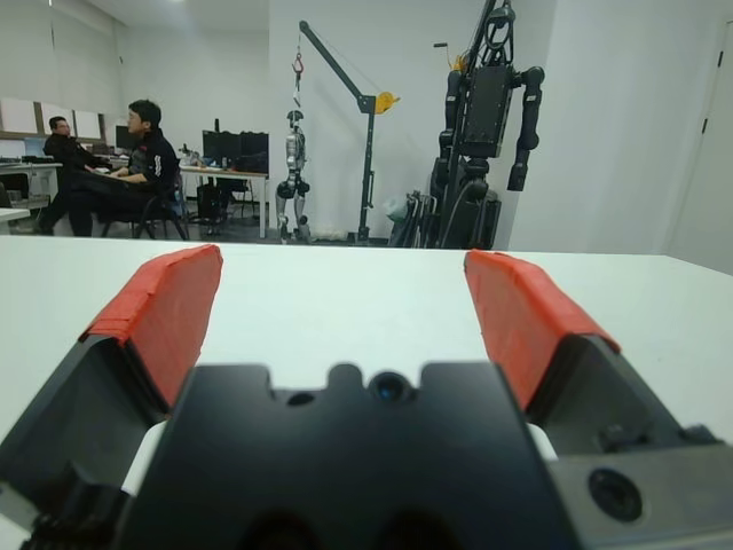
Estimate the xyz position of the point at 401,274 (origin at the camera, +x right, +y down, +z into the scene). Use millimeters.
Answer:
(97, -24, 587)

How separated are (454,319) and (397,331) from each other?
0.278 feet

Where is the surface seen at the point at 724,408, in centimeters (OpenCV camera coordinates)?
(28.9, 9.2, 25.0)

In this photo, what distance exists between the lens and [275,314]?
39.4 cm

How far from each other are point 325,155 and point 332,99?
16.23 inches

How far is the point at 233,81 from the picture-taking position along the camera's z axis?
3935mm

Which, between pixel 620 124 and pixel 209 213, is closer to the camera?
pixel 620 124

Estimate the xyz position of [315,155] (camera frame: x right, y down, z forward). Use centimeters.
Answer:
(-23.9, -109.2, 282.8)

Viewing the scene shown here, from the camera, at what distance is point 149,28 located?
3.825 metres

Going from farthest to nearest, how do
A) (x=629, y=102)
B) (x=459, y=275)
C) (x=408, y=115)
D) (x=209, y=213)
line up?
(x=209, y=213)
(x=408, y=115)
(x=629, y=102)
(x=459, y=275)

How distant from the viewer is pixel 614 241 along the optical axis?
2.165m

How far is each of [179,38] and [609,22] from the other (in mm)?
4110

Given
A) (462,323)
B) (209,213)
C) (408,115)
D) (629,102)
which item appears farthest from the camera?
(209,213)

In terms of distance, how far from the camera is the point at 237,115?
402.1cm

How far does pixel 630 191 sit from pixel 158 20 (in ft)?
15.822

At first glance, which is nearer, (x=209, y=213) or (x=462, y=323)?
(x=462, y=323)

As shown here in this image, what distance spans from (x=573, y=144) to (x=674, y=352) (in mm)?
2171

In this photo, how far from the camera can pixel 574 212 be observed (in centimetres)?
214.3

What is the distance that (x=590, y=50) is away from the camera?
1855 millimetres

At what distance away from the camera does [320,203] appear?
9.686ft

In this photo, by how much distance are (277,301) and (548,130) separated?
7.349ft

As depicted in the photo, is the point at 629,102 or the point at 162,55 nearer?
the point at 629,102

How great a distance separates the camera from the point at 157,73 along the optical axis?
156.32 inches
